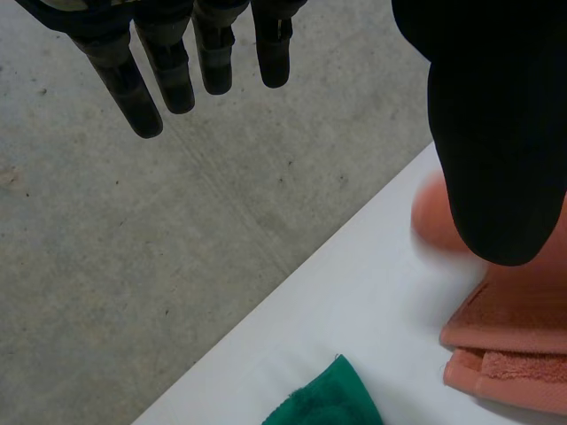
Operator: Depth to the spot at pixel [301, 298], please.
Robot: ~21.2 inches
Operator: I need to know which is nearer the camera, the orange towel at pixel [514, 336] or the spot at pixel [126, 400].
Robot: The orange towel at pixel [514, 336]
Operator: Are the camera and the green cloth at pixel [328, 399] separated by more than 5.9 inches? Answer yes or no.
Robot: Yes
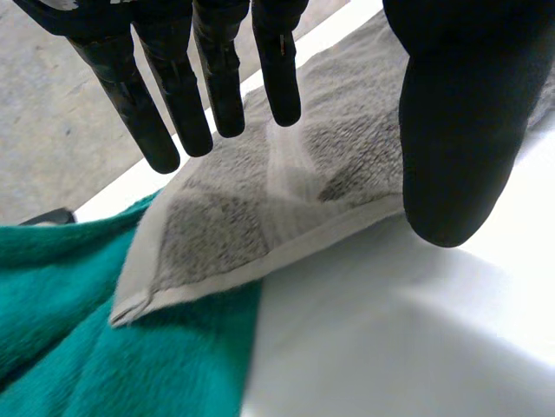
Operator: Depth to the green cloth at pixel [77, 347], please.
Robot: ~6.0 inches
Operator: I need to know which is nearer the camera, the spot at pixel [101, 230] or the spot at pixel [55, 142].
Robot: The spot at pixel [101, 230]
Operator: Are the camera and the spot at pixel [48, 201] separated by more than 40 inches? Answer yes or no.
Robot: No
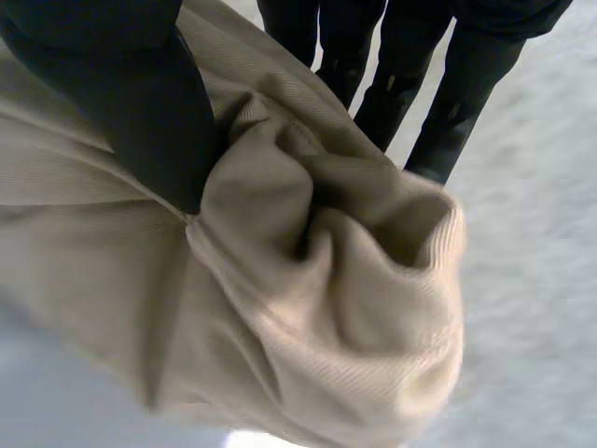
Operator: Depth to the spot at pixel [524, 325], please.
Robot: ~20.0 inches
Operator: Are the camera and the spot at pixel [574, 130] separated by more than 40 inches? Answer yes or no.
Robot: No
